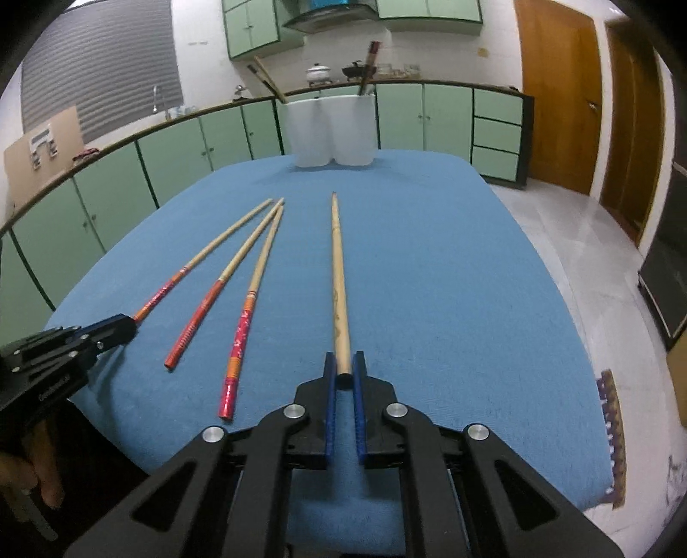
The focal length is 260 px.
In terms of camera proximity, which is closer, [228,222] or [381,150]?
[228,222]

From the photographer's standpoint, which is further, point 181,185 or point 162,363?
point 181,185

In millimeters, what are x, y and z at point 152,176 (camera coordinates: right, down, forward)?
(-1129, -680, 1139)

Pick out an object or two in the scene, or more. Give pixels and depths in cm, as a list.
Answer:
- plain bamboo chopstick (337, 275): 17.8 cm

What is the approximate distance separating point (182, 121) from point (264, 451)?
187.8 cm

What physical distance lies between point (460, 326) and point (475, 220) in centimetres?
14.5

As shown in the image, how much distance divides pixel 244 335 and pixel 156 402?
0.234ft

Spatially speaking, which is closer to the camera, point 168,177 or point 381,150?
point 381,150

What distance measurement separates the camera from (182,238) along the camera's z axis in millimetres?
277

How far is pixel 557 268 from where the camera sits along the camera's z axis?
91.5 cm

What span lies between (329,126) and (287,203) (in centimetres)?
18.6

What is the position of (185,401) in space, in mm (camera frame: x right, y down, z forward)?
(-88, 61, 118)

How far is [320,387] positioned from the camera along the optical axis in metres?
0.09

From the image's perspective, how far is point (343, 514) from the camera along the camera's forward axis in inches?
3.01

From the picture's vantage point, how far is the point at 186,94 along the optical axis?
1506 mm

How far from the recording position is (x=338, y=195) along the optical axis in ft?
0.99

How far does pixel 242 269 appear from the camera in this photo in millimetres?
204

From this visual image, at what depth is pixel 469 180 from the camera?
32.6 centimetres
